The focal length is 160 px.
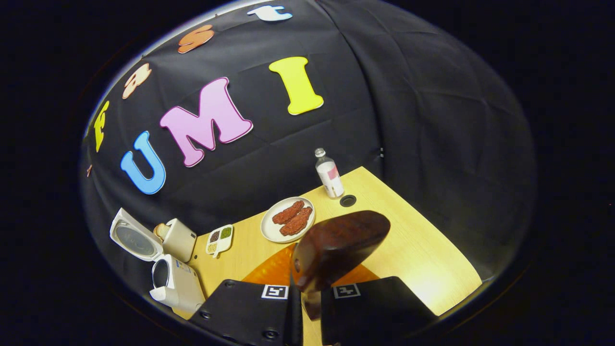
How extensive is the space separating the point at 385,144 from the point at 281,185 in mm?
640

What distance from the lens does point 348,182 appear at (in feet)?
1.89

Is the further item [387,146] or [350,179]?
[387,146]

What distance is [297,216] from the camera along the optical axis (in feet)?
1.65

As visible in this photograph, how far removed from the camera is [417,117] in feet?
1.72

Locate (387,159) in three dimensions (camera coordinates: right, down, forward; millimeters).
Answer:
(485, -120, 864)

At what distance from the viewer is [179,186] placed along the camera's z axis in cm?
54.7

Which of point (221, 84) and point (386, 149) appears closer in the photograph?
point (221, 84)

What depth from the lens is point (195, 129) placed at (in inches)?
18.76

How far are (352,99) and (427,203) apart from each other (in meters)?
0.80

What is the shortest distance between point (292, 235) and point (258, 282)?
1.285ft

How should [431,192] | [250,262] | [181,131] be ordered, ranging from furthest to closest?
[431,192] > [181,131] > [250,262]

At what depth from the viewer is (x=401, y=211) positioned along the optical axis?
36.9 centimetres

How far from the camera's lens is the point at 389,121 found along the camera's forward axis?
0.68m

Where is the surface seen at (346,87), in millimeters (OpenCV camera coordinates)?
(180, -482, 607)

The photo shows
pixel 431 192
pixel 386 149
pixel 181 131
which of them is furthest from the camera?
pixel 386 149

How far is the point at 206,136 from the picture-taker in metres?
0.51

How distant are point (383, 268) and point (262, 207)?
0.64m

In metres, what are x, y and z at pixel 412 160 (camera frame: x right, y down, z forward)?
(0.559, -0.102, 0.692)

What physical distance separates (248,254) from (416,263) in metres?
0.50

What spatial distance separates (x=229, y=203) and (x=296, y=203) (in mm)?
366

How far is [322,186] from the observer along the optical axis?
61.7cm

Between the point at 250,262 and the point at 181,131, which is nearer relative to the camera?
the point at 250,262
